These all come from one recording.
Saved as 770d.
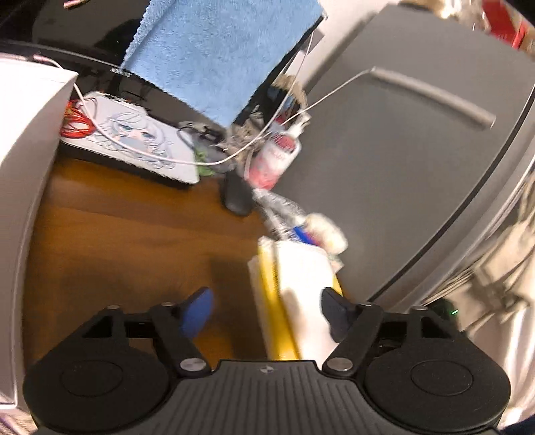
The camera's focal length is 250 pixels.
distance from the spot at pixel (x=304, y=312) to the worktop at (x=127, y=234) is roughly 18.6 cm
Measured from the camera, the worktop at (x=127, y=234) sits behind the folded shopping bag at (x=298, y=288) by 5.9 cm.
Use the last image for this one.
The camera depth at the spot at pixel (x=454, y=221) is 32.4 cm.
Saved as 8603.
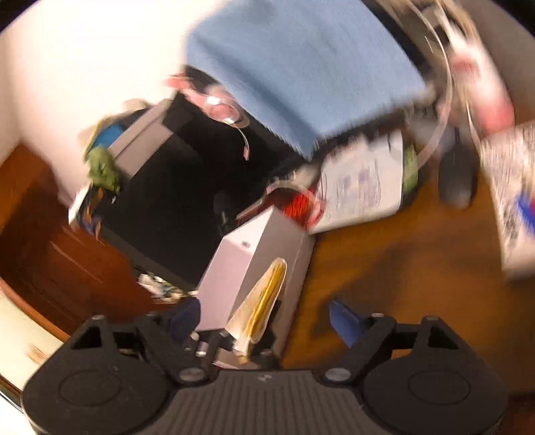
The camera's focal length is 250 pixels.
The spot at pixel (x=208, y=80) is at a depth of 41.2 cm.
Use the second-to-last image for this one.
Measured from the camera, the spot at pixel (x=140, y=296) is 18.5 cm away.
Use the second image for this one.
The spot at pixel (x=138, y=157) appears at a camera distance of 59.8 cm.
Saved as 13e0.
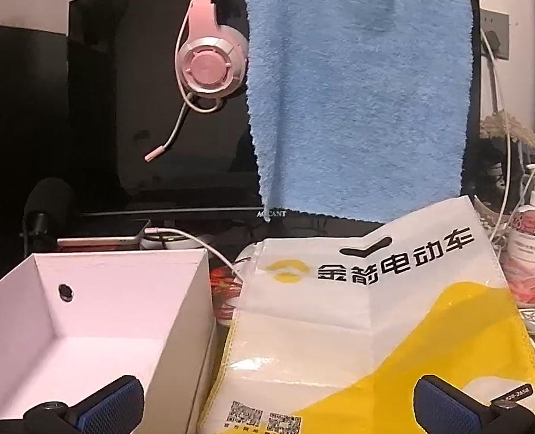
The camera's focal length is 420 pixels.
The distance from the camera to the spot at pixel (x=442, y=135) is 54.8 cm.
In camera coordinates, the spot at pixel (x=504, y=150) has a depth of 56.0 cm.
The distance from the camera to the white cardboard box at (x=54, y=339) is 44.4 cm.
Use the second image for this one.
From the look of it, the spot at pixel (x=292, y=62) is 35.8 cm from the camera.
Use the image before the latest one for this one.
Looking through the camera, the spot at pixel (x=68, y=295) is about 172.6 cm away.
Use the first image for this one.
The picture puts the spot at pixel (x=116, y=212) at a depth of 23.4 cm.
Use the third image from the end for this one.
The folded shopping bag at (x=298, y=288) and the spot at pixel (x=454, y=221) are 33.0 cm apart.
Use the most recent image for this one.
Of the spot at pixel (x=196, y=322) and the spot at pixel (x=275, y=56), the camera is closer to the spot at pixel (x=196, y=322).
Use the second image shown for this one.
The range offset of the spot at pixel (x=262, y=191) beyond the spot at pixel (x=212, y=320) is 9.6 cm.
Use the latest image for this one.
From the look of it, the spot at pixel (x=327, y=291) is 46.0 cm from the camera.
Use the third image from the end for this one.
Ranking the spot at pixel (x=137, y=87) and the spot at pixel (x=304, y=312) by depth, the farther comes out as the spot at pixel (x=137, y=87).
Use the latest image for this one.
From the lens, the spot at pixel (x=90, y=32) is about 54.1 cm away.
